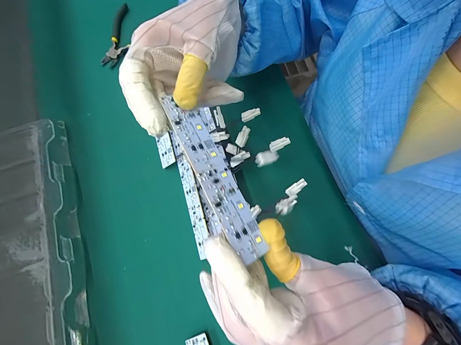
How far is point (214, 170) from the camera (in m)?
0.159
